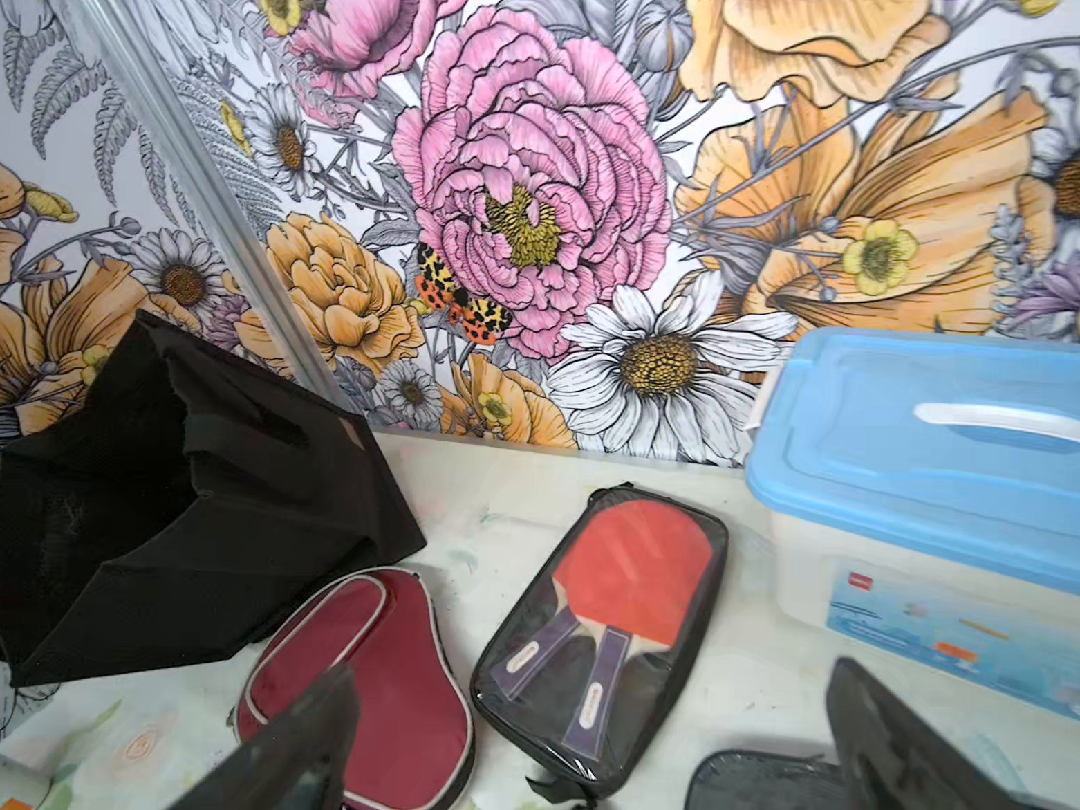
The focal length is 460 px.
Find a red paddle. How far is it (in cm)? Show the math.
Location: (629, 574)
Edges: (560, 585), (659, 652)
Apparent size = sqrt((659 - 560)^2 + (652 - 585)^2) = 120 px
Actual size ≈ 11.7 cm
Depth = focal length * actual size / apparent size = 460 * 11.7 / 120 = 44.9 cm
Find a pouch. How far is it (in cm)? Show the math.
Location: (583, 666)
Edges: (530, 754), (686, 506)
Apparent size = sqrt((686 - 530)^2 + (754 - 506)^2) = 293 px
Actual size ≈ 27.4 cm
Depth = focal length * actual size / apparent size = 460 * 27.4 / 293 = 43.0 cm
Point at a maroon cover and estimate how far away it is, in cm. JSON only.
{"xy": [366, 626], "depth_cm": 46.8}
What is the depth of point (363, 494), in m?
0.54
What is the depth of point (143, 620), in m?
0.40
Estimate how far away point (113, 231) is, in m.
0.58
